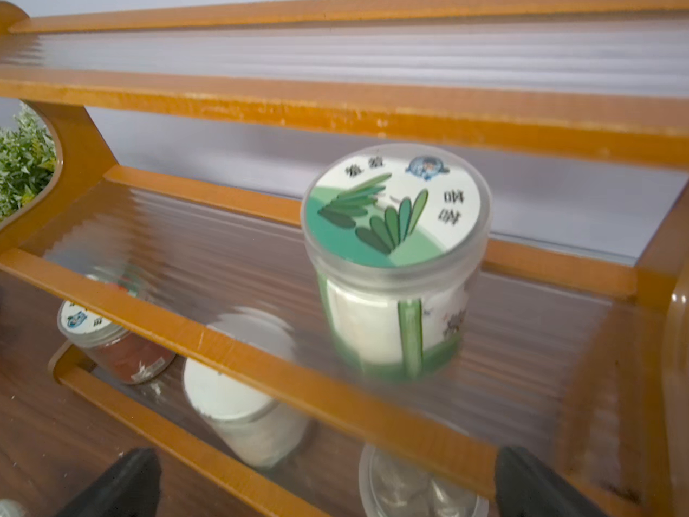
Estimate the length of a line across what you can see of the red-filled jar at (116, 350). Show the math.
Real size ≈ 10.7 cm
Edges: (57, 321), (159, 372)
Size in the image = √((159 - 57)² + (372 - 321)²) = 114 px
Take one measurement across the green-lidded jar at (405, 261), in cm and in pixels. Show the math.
Real size ≈ 7.0 cm
Edges: (306, 243), (475, 275)
Size in the image = √((475 - 306)² + (275 - 243)²) = 172 px
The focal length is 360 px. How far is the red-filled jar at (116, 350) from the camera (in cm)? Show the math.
Distance from the camera = focal length × real size / size in the image = 360 × 10.7 / 114 = 33.8 cm
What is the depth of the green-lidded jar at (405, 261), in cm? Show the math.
Distance from the camera = focal length × real size / size in the image = 360 × 7.0 / 172 = 14.7 cm
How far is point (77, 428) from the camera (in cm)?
38.9
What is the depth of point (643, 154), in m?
0.080
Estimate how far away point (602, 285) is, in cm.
20.8
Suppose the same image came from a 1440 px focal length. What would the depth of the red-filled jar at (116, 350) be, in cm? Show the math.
Distance from the camera = focal length × real size / size in the image = 1440 × 10.7 / 114 = 135.2 cm
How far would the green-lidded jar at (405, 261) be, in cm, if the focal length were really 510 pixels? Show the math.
Distance from the camera = focal length × real size / size in the image = 510 × 7.0 / 172 = 20.8 cm
